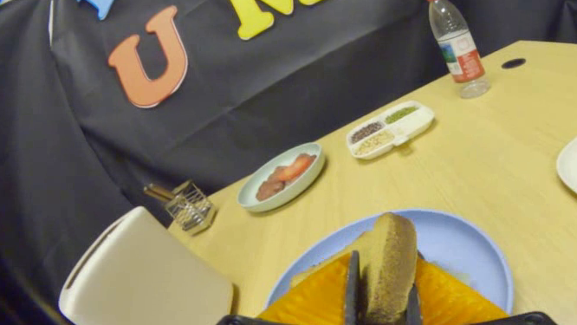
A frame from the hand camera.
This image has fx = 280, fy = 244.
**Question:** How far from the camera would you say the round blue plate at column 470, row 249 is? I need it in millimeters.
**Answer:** Maybe 168 mm.

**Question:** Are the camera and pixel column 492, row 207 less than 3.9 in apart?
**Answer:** Nope.

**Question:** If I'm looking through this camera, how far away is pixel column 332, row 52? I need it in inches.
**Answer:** Roughly 28.5 in.

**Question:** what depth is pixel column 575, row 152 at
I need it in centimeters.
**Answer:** It's 15.4 cm away.

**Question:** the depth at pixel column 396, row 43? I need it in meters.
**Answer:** Roughly 0.684 m.

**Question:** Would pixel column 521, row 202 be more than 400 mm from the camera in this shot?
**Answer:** Nope.

